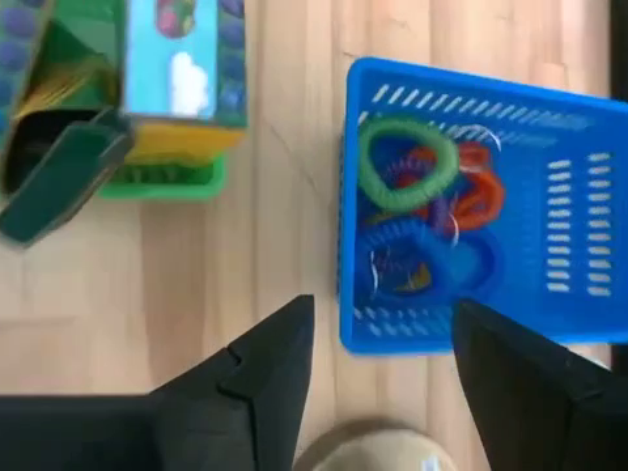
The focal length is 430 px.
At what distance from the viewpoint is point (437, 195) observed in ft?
0.582

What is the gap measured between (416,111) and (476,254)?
9.0cm

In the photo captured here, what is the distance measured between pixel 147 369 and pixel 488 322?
16.1cm

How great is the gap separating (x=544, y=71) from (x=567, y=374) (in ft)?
0.802

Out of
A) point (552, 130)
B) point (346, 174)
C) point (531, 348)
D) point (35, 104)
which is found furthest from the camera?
point (552, 130)

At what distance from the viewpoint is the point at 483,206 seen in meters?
0.200

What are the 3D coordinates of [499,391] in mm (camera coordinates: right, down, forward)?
(35, 29, 76)

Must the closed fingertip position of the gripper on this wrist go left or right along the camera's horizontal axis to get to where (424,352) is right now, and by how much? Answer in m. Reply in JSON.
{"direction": "right", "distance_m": 0.023}

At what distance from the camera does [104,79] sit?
0.107 m

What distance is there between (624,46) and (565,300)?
169 mm

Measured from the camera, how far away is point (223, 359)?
7.1cm

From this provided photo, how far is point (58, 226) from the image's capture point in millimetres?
109

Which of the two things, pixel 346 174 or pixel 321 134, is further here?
pixel 321 134

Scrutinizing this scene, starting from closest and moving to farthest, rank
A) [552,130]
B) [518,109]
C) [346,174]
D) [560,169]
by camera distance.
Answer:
[346,174] < [518,109] < [552,130] < [560,169]

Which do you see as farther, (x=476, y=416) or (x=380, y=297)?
(x=380, y=297)

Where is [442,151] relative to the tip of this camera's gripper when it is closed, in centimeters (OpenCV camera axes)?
(3.6, -5.5, 7.1)

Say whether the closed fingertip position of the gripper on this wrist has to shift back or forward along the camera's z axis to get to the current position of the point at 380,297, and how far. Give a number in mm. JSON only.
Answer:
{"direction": "forward", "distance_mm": 83}

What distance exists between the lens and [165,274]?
196 mm

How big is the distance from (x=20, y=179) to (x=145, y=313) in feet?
0.340

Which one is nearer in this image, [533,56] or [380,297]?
[380,297]

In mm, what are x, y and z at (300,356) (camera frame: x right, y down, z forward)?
(-3, 24, 85)

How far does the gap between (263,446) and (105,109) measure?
8.4 centimetres

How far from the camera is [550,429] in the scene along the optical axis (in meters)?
0.060

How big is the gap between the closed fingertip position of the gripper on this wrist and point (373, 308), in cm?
8.3

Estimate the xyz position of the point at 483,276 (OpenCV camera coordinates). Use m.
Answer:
(0.095, 0.023, 0.230)

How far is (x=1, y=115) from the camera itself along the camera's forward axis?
0.098 metres

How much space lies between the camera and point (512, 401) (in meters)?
0.071
